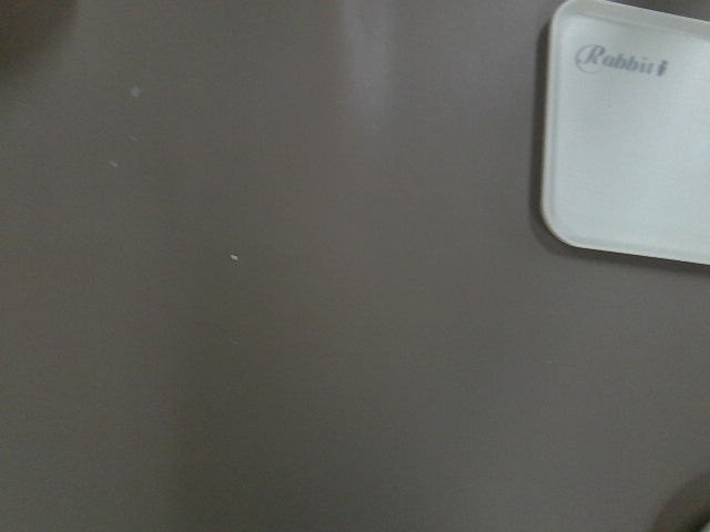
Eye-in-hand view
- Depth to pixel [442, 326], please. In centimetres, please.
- Roughly 41.8 centimetres.
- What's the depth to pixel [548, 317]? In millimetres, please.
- 430 millimetres, roughly.
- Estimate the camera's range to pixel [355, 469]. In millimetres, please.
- Maybe 402 millimetres.
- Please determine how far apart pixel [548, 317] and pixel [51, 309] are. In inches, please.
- About 15.3 inches.
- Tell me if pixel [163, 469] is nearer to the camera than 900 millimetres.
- yes
